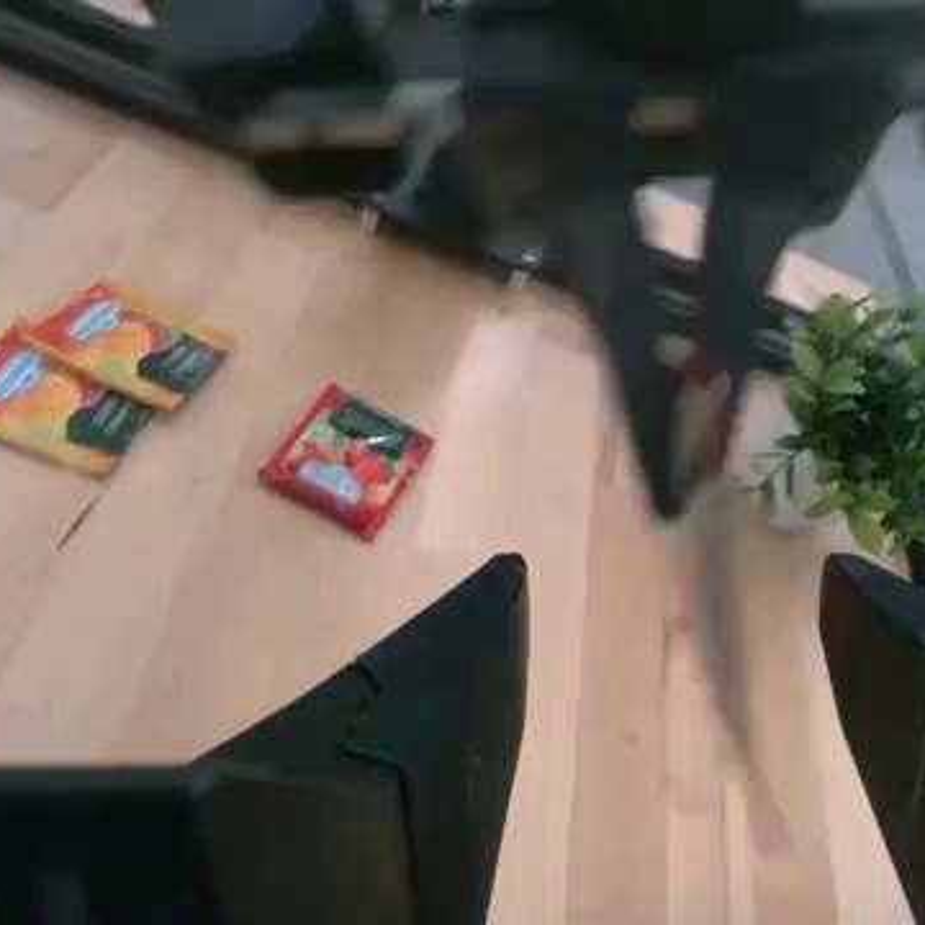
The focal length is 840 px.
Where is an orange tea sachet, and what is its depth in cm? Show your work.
Position in the image: (140, 348)
Opposite edges: (57, 311), (205, 376)
Size in the image = sqrt((205 - 57)^2 + (376 - 311)^2) = 162 px
Actual size: about 7.5 cm
Depth = focal length * actual size / size in the image = 840 * 7.5 / 162 = 38.9 cm
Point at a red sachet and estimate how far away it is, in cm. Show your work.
Position in the image: (353, 453)
Opposite edges: (294, 431), (402, 491)
Size in the image = sqrt((402 - 294)^2 + (491 - 431)^2) = 124 px
Actual size: about 6.3 cm
Depth = focal length * actual size / size in the image = 840 * 6.3 / 124 = 42.7 cm
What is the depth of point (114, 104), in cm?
51.7
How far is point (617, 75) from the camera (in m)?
0.152
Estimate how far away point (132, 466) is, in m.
0.383
